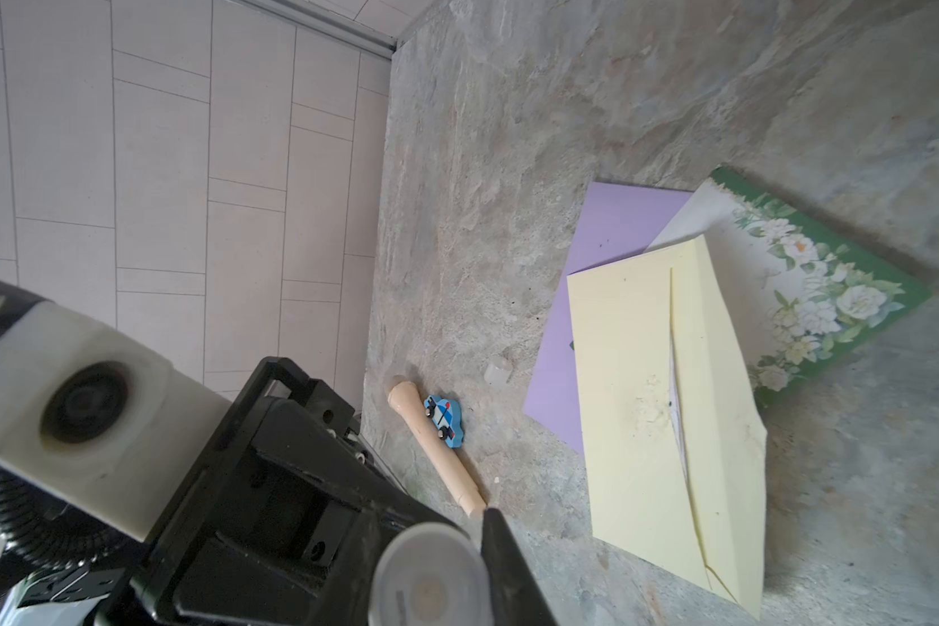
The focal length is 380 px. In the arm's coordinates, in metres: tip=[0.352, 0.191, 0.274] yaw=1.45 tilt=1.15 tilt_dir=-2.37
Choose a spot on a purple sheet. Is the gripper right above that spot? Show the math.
Purple sheet: at (625, 217)
Spot straight below the gripper: (760, 449)
Error right in the picture ~ -0.085 m
Error up in the picture ~ 0.155 m
Picture right, in the arm's axes = (cos(yaw), sin(yaw)) = (cos(1.45), sin(1.45)) = (0.121, 0.993)
Picture up, in the arm's axes = (-sin(yaw), cos(yaw)) = (-0.993, 0.121)
Move = error right * picture right + error up * picture up = -0.085 * (0.121, 0.993) + 0.155 * (-0.993, 0.121) = (-0.164, -0.066) m
New position = tip + move = (0.352, 0.191) + (-0.164, -0.066) = (0.188, 0.125) m
Distance to move = sqrt((-0.164)**2 + (-0.066)**2) = 0.177 m
Lined up (within 0.02 m)? 0.177 >= 0.02, so no
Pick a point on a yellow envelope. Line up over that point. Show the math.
Yellow envelope: at (651, 325)
Spot straight below the gripper: (760, 449)
Error right in the picture ~ -0.070 m
Error up in the picture ~ 0.069 m
Picture right, in the arm's axes = (cos(yaw), sin(yaw)) = (cos(1.45), sin(1.45)) = (0.121, 0.993)
Picture up, in the arm's axes = (-sin(yaw), cos(yaw)) = (-0.993, 0.121)
Move = error right * picture right + error up * picture up = -0.070 * (0.121, 0.993) + 0.069 * (-0.993, 0.121) = (-0.077, -0.061) m
New position = tip + move = (0.352, 0.191) + (-0.077, -0.061) = (0.275, 0.130) m
Distance to move = sqrt((-0.077)**2 + (-0.061)**2) = 0.098 m
Lined up already (within 0.02 m)? 0.098 >= 0.02, so no
